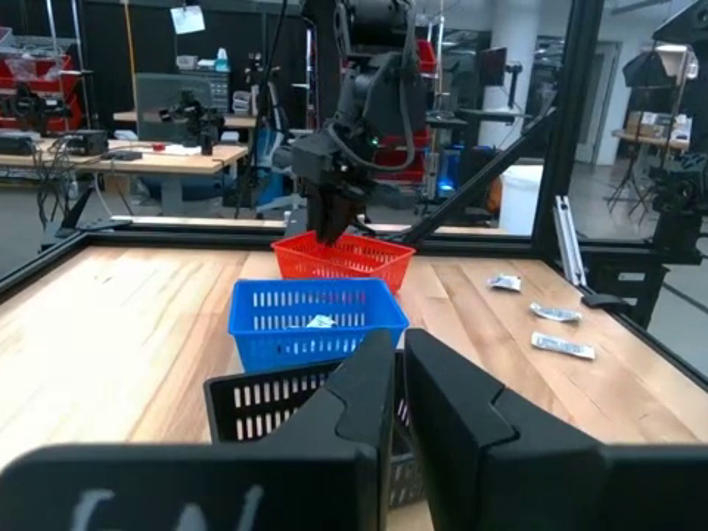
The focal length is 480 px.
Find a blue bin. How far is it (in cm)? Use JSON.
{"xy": [276, 304], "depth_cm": 48.7}
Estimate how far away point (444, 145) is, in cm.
458.6
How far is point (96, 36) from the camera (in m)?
4.413
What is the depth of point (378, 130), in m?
0.468
